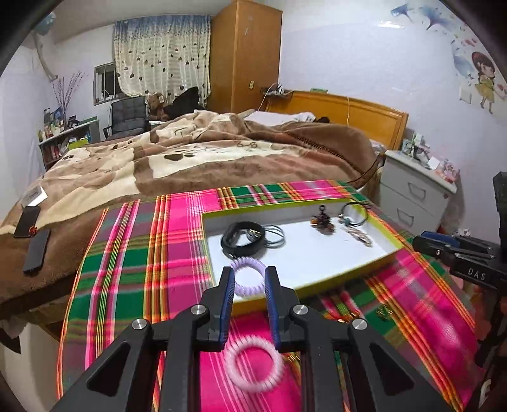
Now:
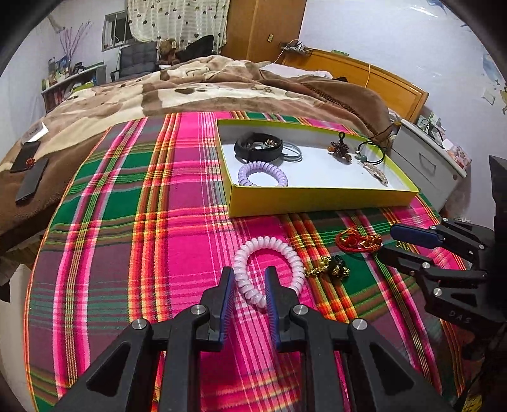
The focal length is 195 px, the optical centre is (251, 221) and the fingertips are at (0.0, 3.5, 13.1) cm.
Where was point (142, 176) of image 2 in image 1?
[142, 277]
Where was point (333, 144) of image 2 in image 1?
[315, 217]
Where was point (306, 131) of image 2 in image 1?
[288, 208]
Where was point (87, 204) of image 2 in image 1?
[99, 304]
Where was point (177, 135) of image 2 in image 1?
[169, 226]
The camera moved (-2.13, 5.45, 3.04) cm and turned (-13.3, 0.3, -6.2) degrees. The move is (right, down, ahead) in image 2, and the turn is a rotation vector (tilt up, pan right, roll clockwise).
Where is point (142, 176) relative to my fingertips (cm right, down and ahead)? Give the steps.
Match in image 1: (142, 277)
Lens distortion: too large to triangulate
Depth by eye ≈ 18.6 cm
Right of the camera ≈ -11.9 cm
Down from the camera ≈ -4.9 cm
From the fingertips = (right, down, depth) - fingertips = (-11.9, -4.9, 18.6) - (0.0, 3.5, 13.1) = (-11.9, -8.4, 5.5) cm
Between the fingers? no
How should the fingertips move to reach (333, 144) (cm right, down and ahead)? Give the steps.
Match in image 1: (315, 217)
Lens distortion: too large to triangulate
Depth by eye ≈ 27.3 cm
Right of the camera ≈ 13.0 cm
Down from the camera ≈ -12.3 cm
From the fingertips = (right, down, depth) - fingertips = (13.0, -12.3, 27.3) - (0.0, 3.5, 13.1) = (13.0, -15.8, 14.2) cm
Between the fingers? no
